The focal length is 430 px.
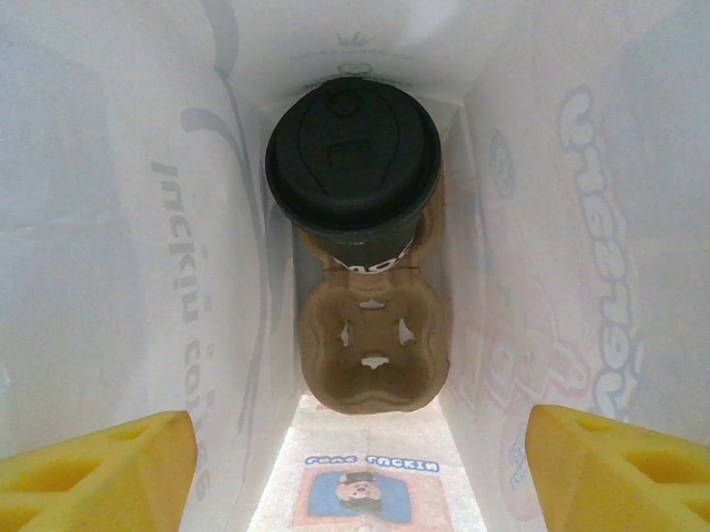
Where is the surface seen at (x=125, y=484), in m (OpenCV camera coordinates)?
(-0.036, 0.035, 0.068)

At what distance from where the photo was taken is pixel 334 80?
21.2cm

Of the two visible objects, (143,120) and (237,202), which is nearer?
(143,120)

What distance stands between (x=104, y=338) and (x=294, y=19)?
0.401ft

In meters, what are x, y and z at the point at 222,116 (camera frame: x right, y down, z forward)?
(-0.057, -0.063, 0.183)

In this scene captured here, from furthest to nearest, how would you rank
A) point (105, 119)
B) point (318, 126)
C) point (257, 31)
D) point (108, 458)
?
point (318, 126) → point (257, 31) → point (105, 119) → point (108, 458)

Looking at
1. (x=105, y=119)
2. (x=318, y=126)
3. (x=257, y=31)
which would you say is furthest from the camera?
(x=318, y=126)

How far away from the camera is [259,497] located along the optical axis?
0.212 meters

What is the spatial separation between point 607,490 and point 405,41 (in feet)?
0.541

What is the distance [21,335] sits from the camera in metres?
0.080

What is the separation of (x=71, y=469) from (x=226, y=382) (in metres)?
0.105

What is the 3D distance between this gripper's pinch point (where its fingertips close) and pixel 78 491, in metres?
0.052

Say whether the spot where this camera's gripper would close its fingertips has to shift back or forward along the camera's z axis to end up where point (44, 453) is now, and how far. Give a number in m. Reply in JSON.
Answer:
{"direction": "back", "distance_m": 0.021}

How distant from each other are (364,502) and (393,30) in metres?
0.208

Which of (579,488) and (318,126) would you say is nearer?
(579,488)

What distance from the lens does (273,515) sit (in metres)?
0.202

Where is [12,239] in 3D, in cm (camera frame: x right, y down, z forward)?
(-6.3, -0.5, 7.9)

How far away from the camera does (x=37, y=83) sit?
86mm

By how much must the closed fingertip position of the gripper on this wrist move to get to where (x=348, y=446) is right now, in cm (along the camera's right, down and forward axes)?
(-0.6, 7.6, 17.5)

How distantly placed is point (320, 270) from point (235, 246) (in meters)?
0.147

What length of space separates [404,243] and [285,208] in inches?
3.34

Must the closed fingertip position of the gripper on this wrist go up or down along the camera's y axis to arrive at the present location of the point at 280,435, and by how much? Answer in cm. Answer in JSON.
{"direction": "down", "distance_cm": 6.7}

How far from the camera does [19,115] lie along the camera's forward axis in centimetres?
8.2

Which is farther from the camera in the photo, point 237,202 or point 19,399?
point 237,202

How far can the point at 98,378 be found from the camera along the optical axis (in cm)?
9.9

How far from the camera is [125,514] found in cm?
6.8

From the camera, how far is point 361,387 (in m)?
0.321
